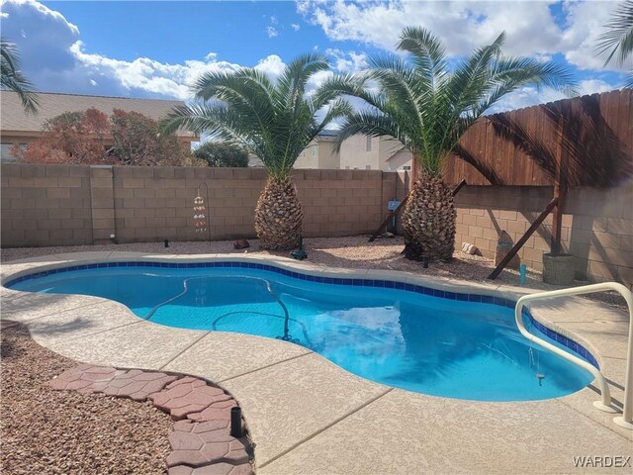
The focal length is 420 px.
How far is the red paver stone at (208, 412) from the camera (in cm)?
296.3
